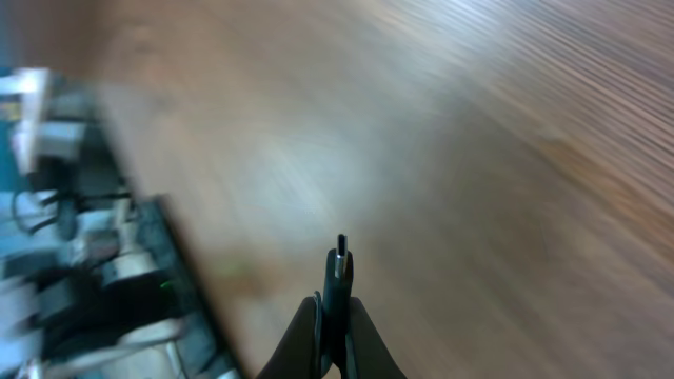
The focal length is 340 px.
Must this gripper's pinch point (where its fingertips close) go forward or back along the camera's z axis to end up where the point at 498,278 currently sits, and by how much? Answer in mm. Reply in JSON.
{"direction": "forward", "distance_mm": 104}

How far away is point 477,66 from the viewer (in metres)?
0.202

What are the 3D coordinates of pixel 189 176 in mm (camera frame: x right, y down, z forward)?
(-186, -16, 437)

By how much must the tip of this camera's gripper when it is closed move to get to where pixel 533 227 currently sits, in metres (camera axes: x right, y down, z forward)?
(0.110, -0.013, 0.091)

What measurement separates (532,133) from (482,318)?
0.368 ft

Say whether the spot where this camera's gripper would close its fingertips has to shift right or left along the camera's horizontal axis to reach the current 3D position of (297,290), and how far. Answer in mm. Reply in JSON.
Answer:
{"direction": "left", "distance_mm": 33}

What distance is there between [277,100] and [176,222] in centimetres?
25.6

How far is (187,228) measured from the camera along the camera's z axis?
0.447 metres

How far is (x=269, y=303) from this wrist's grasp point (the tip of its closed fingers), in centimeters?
26.2

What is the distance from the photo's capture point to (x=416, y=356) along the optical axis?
23.4 cm

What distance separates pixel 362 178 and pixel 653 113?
164 millimetres

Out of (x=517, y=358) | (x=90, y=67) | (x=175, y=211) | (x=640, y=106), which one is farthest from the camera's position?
(x=90, y=67)

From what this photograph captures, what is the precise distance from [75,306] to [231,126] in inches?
8.96

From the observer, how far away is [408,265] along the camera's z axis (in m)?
0.237

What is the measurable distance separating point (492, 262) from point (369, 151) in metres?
0.112

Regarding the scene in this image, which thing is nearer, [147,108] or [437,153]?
[437,153]

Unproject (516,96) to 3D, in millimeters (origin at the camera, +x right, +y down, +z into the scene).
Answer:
(102, -51, 189)

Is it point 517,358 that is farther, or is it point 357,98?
point 357,98

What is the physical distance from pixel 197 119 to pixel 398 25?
0.917ft

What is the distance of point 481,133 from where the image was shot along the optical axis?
202 mm

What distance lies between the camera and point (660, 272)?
0.504 feet

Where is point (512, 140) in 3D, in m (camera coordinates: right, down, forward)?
(0.101, -0.027, 0.192)

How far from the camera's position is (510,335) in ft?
0.641

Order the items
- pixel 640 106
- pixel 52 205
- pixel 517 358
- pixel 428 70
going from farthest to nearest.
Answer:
pixel 52 205 → pixel 428 70 → pixel 517 358 → pixel 640 106

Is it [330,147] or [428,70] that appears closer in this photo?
[428,70]

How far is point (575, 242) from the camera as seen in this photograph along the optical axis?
174mm

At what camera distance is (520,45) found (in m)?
0.187
